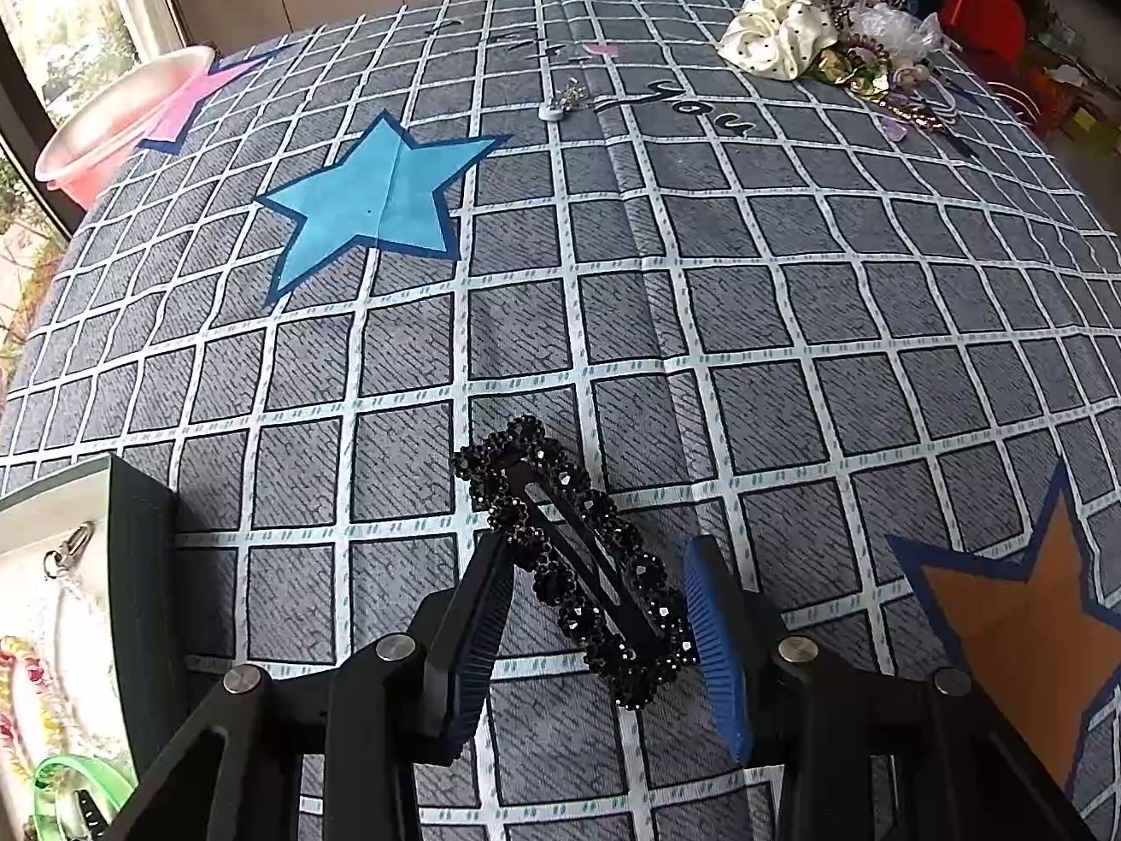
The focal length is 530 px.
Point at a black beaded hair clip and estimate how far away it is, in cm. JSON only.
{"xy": [619, 606], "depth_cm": 11.5}
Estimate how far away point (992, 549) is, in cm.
14.2
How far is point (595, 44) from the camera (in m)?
0.279
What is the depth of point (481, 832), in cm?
10.6
